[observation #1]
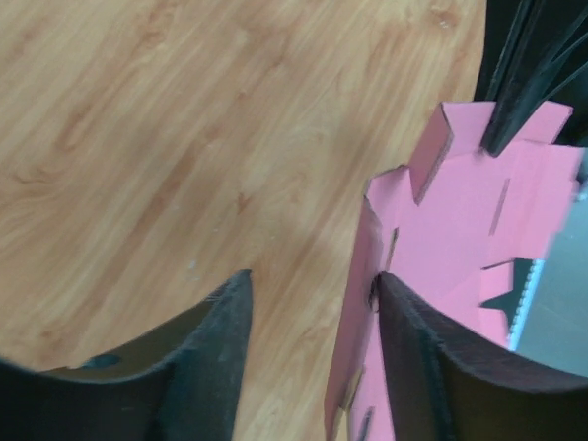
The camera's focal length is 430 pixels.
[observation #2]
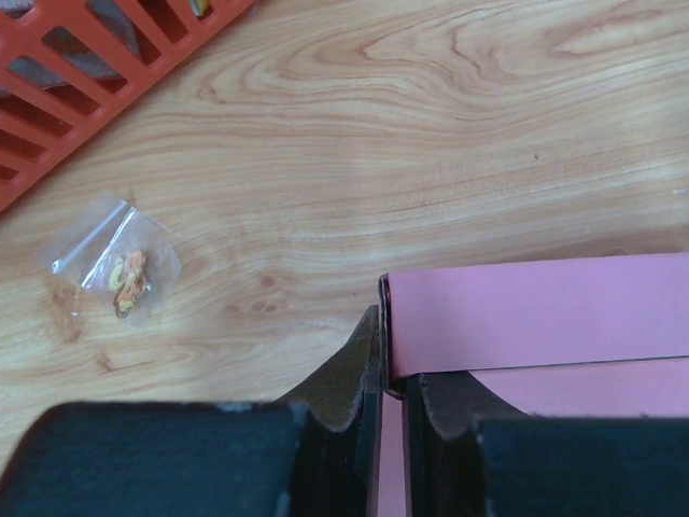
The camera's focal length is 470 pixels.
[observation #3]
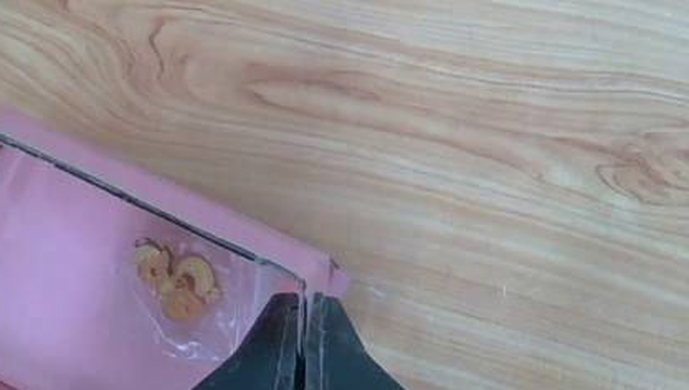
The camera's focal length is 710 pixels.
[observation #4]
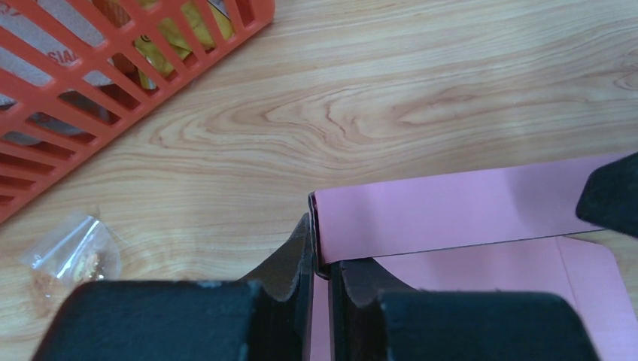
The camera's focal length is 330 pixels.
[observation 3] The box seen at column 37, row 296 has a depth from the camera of 0.234 m.
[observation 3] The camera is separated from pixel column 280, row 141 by 0.253 m.
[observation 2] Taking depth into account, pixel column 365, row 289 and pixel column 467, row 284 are 0.096 m apart.
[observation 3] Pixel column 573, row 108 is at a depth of 0.255 m.
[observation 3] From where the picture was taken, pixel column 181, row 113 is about 0.257 m away.
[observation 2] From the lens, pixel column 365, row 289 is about 0.191 m away.
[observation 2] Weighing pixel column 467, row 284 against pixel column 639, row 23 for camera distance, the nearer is pixel column 467, row 284.
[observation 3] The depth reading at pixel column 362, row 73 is 0.261 m.
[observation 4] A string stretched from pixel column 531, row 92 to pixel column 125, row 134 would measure 0.257 m.
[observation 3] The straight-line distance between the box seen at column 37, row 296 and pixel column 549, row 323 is 0.171 m.
